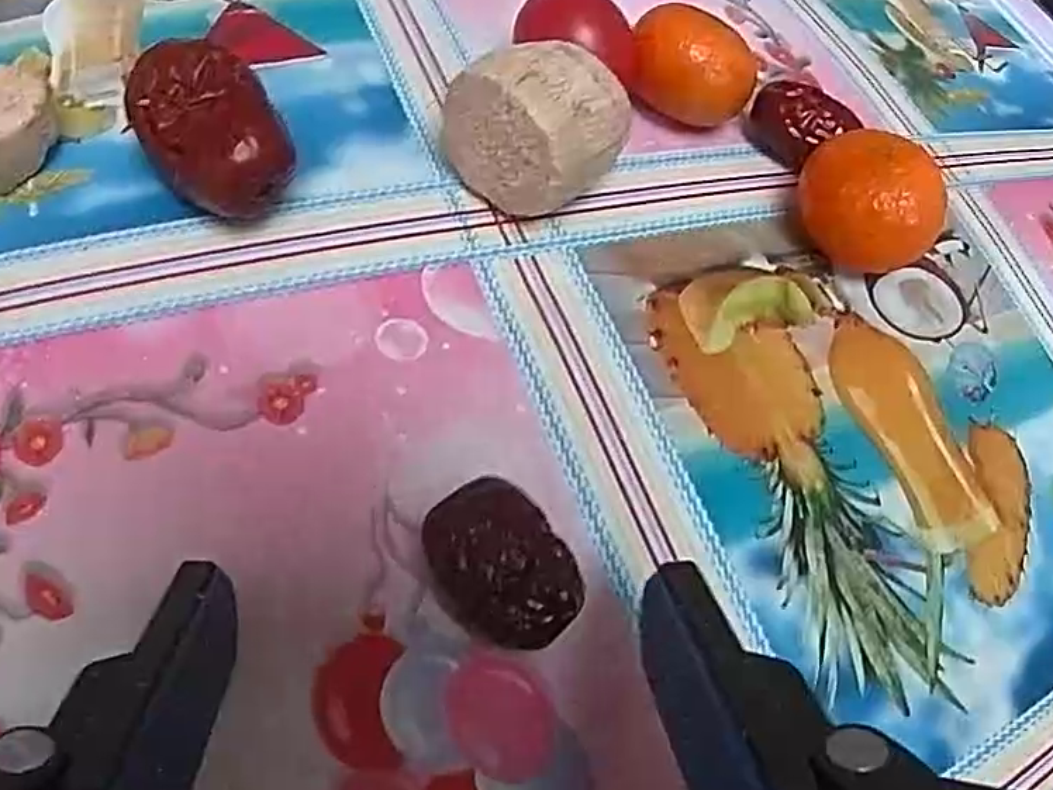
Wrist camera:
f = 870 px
**how wide would u say the dark wrinkled date at <510, 582> is**
20 mm

**What's the distance from my viewpoint to the dark wrinkled date at <510, 582>?**
122 mm

